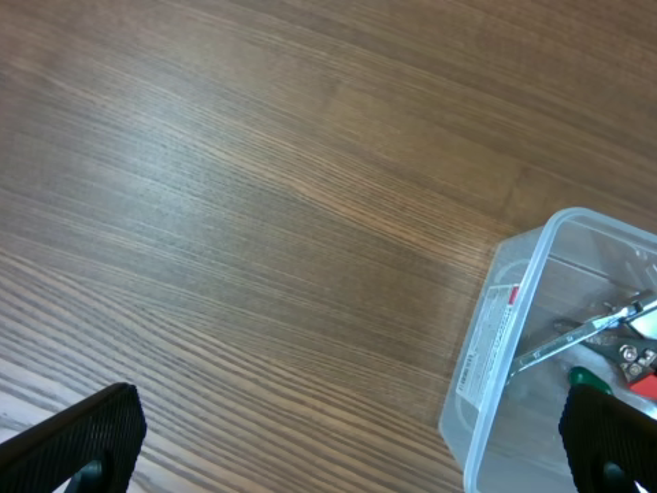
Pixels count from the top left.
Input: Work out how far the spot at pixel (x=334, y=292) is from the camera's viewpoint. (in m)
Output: 0.341 meters
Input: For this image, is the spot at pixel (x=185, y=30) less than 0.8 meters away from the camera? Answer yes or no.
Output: yes
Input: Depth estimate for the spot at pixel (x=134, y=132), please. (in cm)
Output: 34.6 centimeters
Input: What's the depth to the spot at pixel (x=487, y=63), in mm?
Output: 361 millimeters
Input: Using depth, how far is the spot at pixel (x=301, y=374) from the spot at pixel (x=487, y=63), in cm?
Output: 29.2 centimeters
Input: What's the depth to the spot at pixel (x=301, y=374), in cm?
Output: 33.6 centimeters
